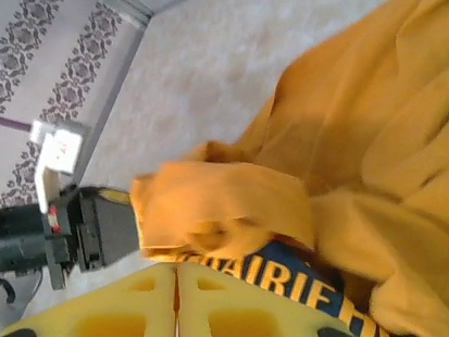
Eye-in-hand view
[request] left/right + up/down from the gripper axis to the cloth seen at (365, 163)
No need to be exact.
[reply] 0.15 metres to the right, 0.10 metres down
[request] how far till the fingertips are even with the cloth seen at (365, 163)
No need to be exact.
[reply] 0.21 metres
